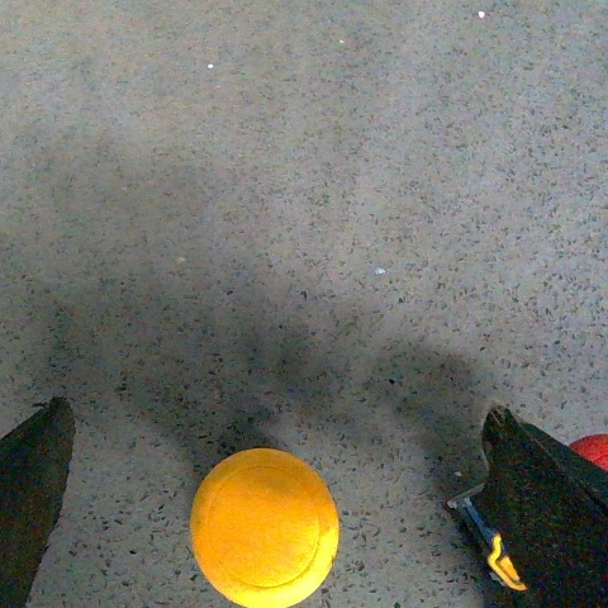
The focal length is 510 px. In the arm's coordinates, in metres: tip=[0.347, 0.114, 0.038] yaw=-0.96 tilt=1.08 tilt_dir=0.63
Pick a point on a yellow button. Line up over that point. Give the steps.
Yellow button: at (265, 526)
Going straight down, the gripper lands at: (264, 466)
Error right in the image ≈ 0.000 m
Error up in the image ≈ -0.014 m
Image right, in the arm's axes = (cos(yaw), sin(yaw)) = (cos(-0.96), sin(-0.96)) = (0.574, -0.819)
Image up, in the arm's axes = (-sin(yaw), cos(yaw)) = (0.819, 0.574)
Move = error right × image right + error up × image up = 0.000 × (0.574, -0.819) + (-0.014) × (0.819, 0.574) = (-0.011, -0.008) m
Goal = tip + move = (0.347, 0.114) + (-0.011, -0.008) = (0.336, 0.106) m
Length of the move = √((-0.011)² + (-0.008)²) = 0.014 m
Lined up to begin with (within 0.02 m)? 0.014 < 0.02, so yes
